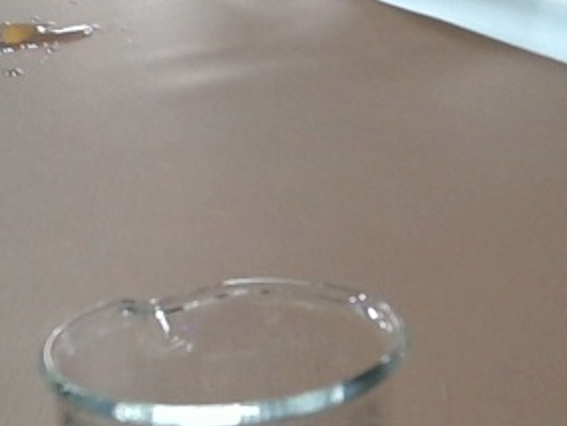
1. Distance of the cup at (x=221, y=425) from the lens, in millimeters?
Looks like 104 mm.
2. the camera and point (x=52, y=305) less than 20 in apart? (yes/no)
Yes.
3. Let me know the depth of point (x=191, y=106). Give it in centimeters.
Maybe 45.0 cm.
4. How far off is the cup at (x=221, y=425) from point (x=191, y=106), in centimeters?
Looks like 36.1 cm.
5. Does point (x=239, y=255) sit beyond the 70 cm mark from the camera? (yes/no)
No.
